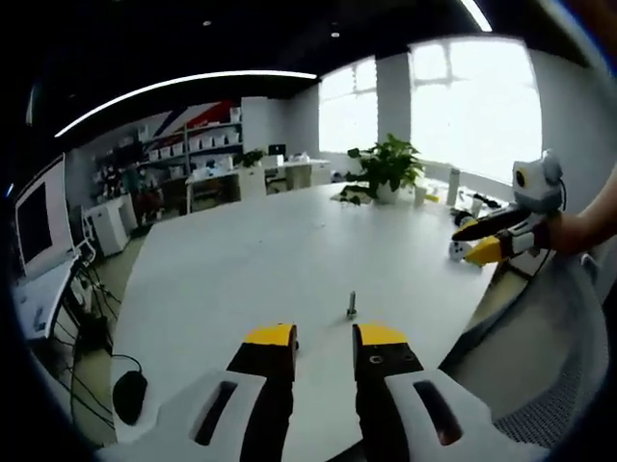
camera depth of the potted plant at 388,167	3.0 ft
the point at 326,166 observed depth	11.1 ft
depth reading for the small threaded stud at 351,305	1.1 ft
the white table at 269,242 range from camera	2.2 ft
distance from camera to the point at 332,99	11.3 ft
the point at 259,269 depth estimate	1.7 ft
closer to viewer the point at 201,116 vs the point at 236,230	the point at 236,230
